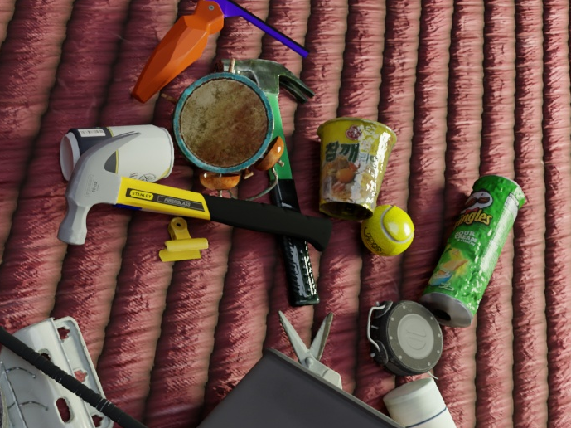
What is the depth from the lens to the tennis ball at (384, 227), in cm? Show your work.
Edges: (360, 230), (415, 230)
Real size parallel to the image plane ≈ 7.0 cm
Size in pixels = 415 - 360 = 55 px
Focal length ≈ 760 px
Depth = focal length × real size / size in pixels = 760 × 7.0 / 55 = 96.7 cm
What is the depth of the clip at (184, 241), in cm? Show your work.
Edges: (164, 243), (208, 243)
Real size parallel to the image plane ≈ 5.0 cm
Size in pixels = 208 - 164 = 44 px
Depth = focal length × real size / size in pixels = 760 × 5.0 / 44 = 86.4 cm
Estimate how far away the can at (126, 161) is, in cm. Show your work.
Edges: (59, 153), (174, 153)
Real size parallel to the image plane ≈ 12.7 cm
Size in pixels = 174 - 59 = 115 px
Depth = focal length × real size / size in pixels = 760 × 12.7 / 115 = 83.9 cm
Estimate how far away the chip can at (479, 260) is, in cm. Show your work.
Edges: (506, 177), (440, 322)
Real size parallel to the image plane ≈ 21.2 cm
Size in pixels = √((506 - 440)² + (322 - 177)²) = 159 px
Depth = focal length × real size / size in pixels = 760 × 21.2 / 159 = 101.3 cm
